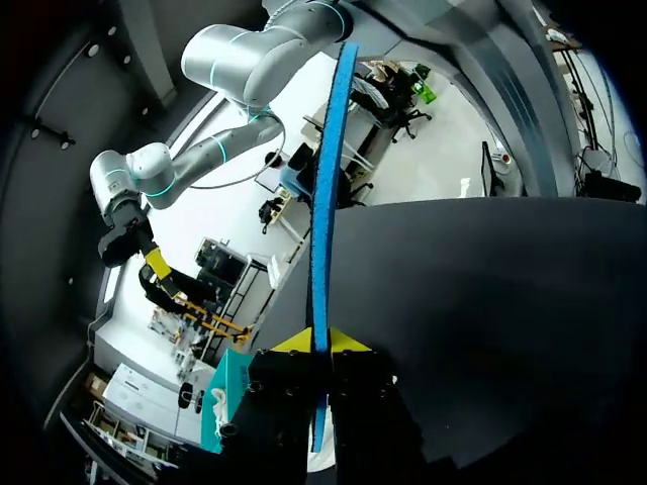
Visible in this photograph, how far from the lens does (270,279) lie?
2.568 m

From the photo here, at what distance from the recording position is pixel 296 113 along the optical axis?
296.1 cm

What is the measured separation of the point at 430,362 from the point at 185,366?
362.6 cm

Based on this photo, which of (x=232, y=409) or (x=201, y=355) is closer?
(x=232, y=409)

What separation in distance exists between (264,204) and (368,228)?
2.581 meters

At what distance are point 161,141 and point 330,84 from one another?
9.782ft

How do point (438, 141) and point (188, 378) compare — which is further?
point (188, 378)

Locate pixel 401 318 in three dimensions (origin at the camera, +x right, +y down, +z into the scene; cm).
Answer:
(13.8, 12.2, 33.5)

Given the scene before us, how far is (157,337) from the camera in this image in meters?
2.551

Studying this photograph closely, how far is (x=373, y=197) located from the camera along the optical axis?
2.393 meters

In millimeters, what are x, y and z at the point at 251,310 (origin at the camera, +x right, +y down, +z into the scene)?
(-1095, 979, 3097)

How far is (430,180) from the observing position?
1.654 meters

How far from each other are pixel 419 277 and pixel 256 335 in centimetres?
78.9

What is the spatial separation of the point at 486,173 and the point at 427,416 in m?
0.910

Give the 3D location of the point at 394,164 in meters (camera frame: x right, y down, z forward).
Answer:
(0.891, -1.021, 2.365)

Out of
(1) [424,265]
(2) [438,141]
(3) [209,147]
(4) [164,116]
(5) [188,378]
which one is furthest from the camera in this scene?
(5) [188,378]

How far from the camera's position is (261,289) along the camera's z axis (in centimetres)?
312.6

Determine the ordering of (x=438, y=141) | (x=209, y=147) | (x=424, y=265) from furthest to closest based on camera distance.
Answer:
(x=438, y=141) → (x=209, y=147) → (x=424, y=265)

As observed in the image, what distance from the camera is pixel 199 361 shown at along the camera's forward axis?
230.0cm

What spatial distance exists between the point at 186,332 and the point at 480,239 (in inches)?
145.54

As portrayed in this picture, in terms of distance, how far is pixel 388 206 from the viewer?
559 millimetres

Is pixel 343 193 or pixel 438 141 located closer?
pixel 438 141

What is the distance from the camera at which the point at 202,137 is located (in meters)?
2.534
